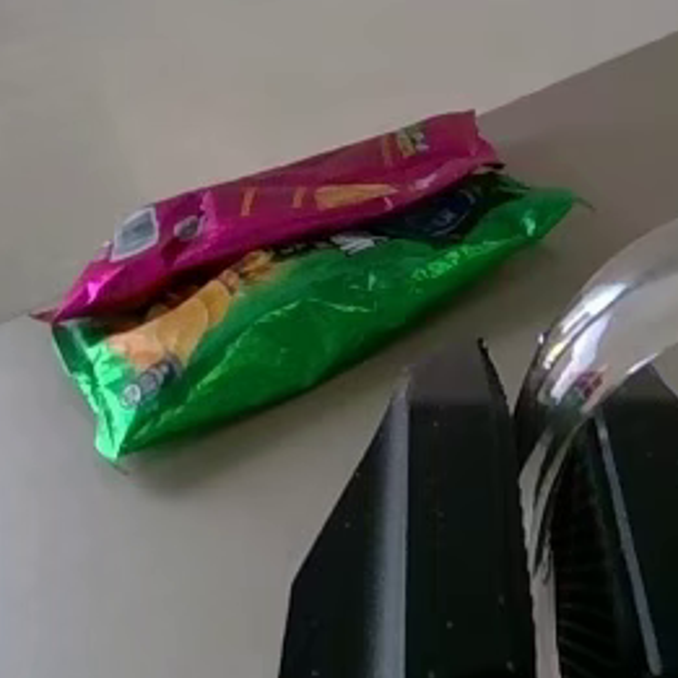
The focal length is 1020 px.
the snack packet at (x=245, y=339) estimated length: 0.197 m
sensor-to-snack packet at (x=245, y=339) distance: 0.368 m
